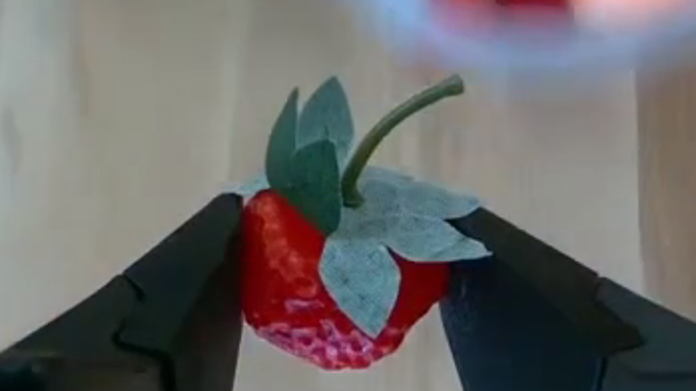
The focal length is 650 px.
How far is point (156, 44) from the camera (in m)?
0.232
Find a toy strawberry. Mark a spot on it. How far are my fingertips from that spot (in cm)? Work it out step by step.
Where the fingertips would meet: at (352, 228), depth ≈ 11.0 cm
Toy strawberry: at (351, 238), depth ≈ 9.4 cm
Forward = object depth - fingertip depth = 9.4 - 11.0 = -1.6 cm
Right of the fingertips ≈ -0.1 cm
Down from the fingertips ≈ -0.1 cm
Total distance = √(forward² + right² + down²) = √((-1.6)² + (-0.1)² + (-0.1)²) = 1.6 cm
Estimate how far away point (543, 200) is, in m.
0.216
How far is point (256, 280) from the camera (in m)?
0.094
